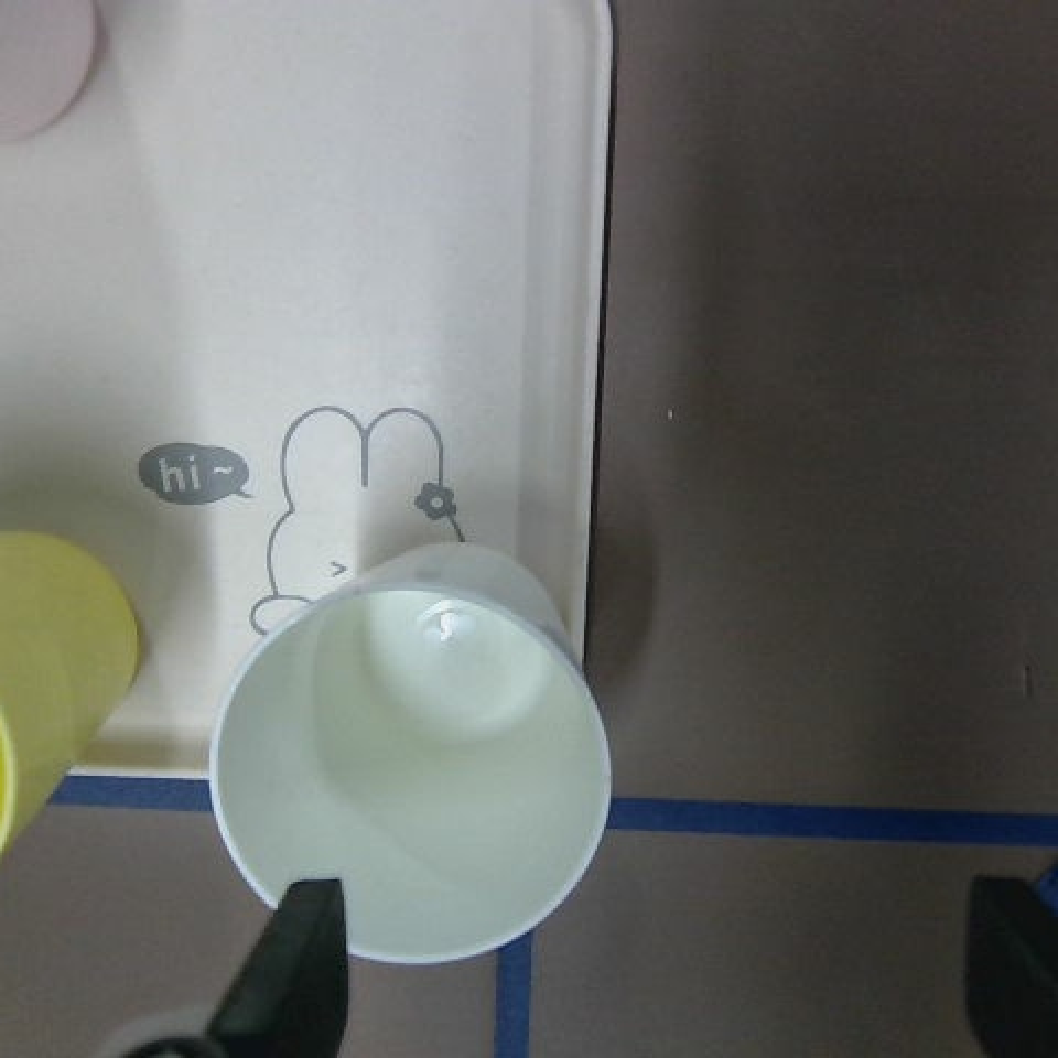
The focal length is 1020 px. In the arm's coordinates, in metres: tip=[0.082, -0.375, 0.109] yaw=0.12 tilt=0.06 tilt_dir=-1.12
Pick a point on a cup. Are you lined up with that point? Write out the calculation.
Cup: at (5, 633)
Going straight down, the gripper lands at: (627, 667)
Gap right in the picture: about -0.127 m
Gap up in the picture: about 0.032 m
Picture right, in the arm's axes = (cos(yaw), sin(yaw)) = (cos(0.12), sin(0.12)) = (0.993, 0.120)
Picture up, in the arm's axes = (-sin(yaw), cos(yaw)) = (-0.120, 0.993)
Move = gap right * picture right + gap up * picture up = -0.127 * (0.993, 0.120) + 0.032 * (-0.120, 0.993) = (-0.130, 0.017) m
Goal = tip + move = (0.082, -0.375) + (-0.130, 0.017) = (-0.048, -0.358) m
Distance to move = sqrt((-0.130)^2 + 0.017^2) = 0.131 m
Lined up (within 0.02 m)? 0.131 >= 0.02, so no
